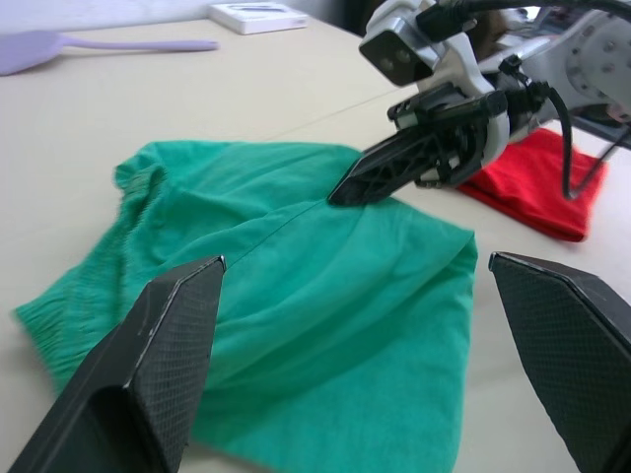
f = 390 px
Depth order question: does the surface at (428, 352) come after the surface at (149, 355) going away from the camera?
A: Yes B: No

A: Yes

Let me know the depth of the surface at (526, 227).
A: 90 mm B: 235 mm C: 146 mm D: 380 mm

D: 380 mm

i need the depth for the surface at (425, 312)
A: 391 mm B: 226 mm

B: 226 mm

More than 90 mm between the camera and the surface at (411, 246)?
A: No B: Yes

B: Yes

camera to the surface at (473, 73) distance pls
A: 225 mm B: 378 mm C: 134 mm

A: 225 mm

